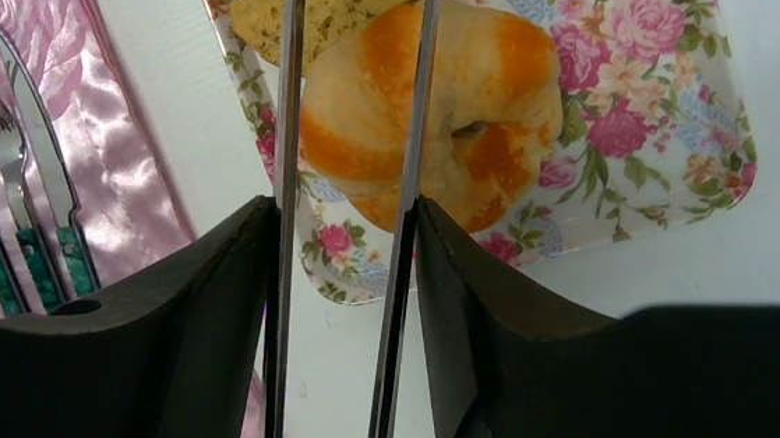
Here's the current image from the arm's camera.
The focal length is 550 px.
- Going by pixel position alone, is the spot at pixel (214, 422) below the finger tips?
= yes
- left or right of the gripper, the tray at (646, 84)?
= right
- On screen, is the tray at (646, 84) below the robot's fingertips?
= no
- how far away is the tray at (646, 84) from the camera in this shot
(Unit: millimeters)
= 247
